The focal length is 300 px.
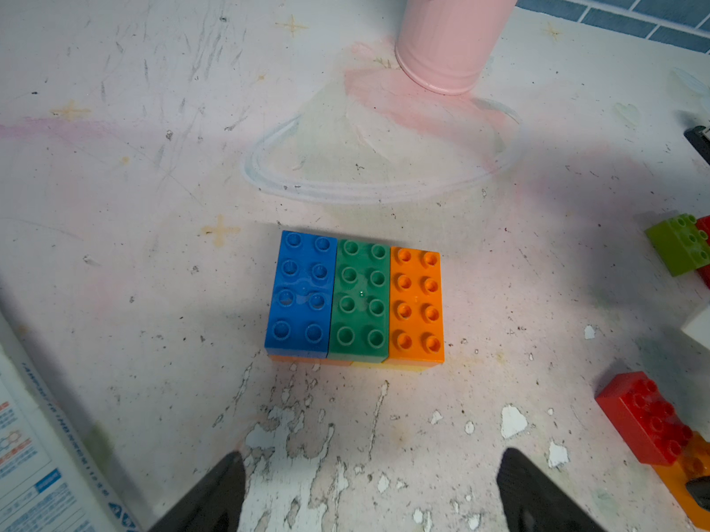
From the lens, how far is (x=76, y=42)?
0.26m

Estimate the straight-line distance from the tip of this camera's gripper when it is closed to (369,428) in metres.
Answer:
0.09

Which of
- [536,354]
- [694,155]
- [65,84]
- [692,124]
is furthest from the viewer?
[692,124]

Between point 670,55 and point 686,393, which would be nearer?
point 686,393

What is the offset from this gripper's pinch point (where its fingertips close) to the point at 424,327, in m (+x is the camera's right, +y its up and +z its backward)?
(0.034, 0.023, -0.073)

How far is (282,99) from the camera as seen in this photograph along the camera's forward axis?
269 millimetres

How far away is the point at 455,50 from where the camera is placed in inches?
10.56

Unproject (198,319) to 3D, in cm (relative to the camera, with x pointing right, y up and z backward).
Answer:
(-9.6, -3.2, -18.9)

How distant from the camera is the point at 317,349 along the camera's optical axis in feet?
0.50

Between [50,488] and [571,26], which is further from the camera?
[571,26]

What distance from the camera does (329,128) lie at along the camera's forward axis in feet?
0.86

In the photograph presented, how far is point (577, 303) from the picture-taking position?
9.06 inches

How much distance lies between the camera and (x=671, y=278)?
10.05 inches

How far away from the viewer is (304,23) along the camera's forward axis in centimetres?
31.2

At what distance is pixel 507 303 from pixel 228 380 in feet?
0.65

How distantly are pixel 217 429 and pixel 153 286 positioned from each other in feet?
0.30

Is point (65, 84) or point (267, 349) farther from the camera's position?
point (65, 84)

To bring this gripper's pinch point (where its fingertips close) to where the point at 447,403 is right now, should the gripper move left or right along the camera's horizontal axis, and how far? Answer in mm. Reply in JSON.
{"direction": "right", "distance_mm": 54}

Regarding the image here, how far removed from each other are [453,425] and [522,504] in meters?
0.12

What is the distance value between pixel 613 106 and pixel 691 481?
0.36 m

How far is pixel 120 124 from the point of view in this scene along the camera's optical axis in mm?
237

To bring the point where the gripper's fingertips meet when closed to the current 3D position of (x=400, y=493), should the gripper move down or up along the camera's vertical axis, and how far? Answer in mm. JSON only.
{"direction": "down", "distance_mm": 67}

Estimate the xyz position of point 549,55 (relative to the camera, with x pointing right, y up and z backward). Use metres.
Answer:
(0.236, 0.236, -0.361)

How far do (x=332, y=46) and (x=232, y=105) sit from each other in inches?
4.68

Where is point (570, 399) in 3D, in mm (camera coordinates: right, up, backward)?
(154, -89, -199)

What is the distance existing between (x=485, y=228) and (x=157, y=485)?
266 millimetres

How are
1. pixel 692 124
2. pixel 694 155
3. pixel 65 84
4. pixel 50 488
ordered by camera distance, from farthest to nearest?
1. pixel 692 124
2. pixel 694 155
3. pixel 65 84
4. pixel 50 488
